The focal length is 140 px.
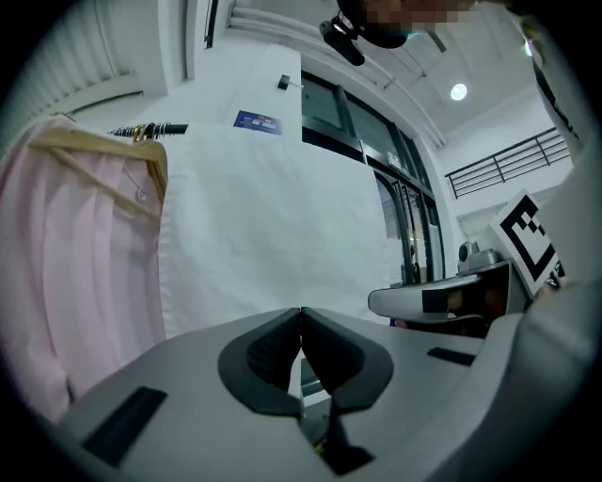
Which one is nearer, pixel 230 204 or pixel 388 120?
pixel 230 204

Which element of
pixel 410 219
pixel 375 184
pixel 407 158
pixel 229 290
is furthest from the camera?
pixel 407 158

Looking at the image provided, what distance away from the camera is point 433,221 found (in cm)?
197.0

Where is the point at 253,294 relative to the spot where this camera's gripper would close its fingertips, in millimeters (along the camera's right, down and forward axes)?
(-92, 47, 127)

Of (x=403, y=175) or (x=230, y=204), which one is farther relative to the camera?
(x=403, y=175)

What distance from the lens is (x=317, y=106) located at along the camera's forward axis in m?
1.730

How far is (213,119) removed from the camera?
25.85 inches

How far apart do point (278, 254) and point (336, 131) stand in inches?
69.93

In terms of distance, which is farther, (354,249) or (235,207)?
(354,249)

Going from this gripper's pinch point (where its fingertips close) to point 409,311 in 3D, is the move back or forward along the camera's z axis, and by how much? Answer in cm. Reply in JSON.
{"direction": "back", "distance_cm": 2.5}

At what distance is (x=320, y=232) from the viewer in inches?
12.28

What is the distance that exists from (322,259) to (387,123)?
13.298 feet

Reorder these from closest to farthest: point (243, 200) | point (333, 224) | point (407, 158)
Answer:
point (243, 200), point (333, 224), point (407, 158)

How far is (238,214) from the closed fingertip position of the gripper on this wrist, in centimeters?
21.4

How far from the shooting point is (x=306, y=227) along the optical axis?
30.2 cm

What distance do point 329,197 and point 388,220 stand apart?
163.5 centimetres

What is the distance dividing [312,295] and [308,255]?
3.24 inches

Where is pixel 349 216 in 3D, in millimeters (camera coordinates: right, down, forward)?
(125, -56, 350)

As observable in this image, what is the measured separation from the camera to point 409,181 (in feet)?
5.962

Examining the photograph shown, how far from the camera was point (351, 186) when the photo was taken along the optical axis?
0.368 meters

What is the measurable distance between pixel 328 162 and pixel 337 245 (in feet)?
0.729

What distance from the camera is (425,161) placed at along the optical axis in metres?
2.319

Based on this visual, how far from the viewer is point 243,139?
0.282 meters

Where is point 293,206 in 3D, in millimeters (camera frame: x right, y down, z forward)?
(-14, -67, 300)

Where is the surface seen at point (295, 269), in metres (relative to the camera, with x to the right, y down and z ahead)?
(-0.009, 0.063, 0.277)

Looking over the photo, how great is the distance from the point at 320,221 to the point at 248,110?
3.377 ft

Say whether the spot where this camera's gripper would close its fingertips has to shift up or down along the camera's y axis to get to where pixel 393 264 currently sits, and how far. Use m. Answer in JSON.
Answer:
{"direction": "down", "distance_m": 0.237}
